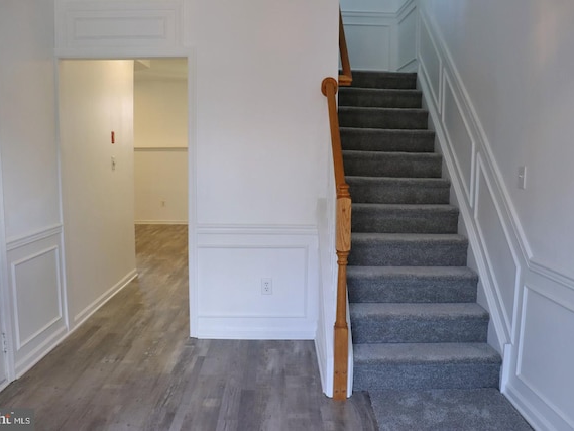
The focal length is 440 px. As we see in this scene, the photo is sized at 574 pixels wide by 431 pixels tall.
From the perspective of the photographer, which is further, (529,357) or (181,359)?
(181,359)

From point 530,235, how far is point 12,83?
2974mm

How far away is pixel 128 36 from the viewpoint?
9.81 feet

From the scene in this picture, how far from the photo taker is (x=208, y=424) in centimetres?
215

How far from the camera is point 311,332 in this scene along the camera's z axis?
317 centimetres

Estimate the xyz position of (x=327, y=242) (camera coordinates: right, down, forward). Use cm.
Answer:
(25, 17, 271)

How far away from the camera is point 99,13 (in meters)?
2.98

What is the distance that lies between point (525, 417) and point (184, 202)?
6.79m

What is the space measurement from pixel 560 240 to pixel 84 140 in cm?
327

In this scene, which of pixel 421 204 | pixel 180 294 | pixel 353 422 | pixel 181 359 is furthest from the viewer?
pixel 180 294

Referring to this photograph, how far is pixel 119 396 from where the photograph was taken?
2.39 m

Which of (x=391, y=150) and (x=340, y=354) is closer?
(x=340, y=354)

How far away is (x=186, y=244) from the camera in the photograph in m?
6.45

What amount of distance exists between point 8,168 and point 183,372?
5.13 ft

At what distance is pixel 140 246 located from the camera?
6.29 meters

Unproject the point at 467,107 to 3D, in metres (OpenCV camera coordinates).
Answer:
(1.24, -0.74, 3.01)

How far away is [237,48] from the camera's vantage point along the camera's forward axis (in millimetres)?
2973

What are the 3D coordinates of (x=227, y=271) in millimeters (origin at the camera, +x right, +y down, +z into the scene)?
(-424, 396, 3133)

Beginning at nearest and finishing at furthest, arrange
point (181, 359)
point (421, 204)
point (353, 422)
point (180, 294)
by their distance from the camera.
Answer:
point (353, 422) < point (181, 359) < point (421, 204) < point (180, 294)

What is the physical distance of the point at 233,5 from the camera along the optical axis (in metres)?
2.94

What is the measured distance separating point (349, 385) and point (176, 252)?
13.1 feet

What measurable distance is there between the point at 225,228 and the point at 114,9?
1.66 meters

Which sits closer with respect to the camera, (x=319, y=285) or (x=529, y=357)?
(x=529, y=357)
